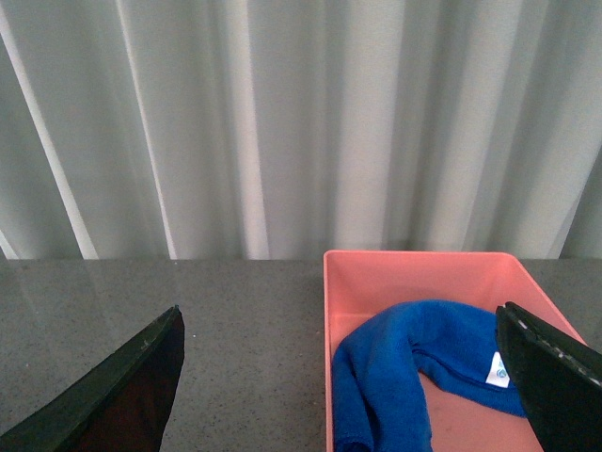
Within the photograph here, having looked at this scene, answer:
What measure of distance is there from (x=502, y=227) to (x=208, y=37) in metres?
0.588

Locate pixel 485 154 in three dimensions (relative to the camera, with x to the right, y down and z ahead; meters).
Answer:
(0.277, -0.114, 0.559)

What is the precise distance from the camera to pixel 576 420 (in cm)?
7.4

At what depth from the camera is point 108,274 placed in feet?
2.106

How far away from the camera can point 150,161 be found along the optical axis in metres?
0.580

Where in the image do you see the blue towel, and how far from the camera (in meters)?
(405, 366), 0.360 meters

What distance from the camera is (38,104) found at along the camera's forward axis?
1.739 feet

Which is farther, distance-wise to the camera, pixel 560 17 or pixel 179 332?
pixel 560 17

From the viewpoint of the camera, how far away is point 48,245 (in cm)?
70.0

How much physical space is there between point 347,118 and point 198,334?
374 millimetres

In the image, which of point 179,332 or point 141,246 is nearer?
point 179,332

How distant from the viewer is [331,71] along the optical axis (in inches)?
20.94

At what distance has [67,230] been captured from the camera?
675 mm

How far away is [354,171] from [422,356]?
291 millimetres

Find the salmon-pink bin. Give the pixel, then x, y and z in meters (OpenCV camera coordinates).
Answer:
(413,268), at (0.150, 0.051, 0.502)

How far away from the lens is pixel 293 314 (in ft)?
1.806

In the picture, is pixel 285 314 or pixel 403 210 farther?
pixel 403 210

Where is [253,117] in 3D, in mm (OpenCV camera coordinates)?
(-70, -166, 547)

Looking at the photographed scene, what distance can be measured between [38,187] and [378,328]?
61.6cm
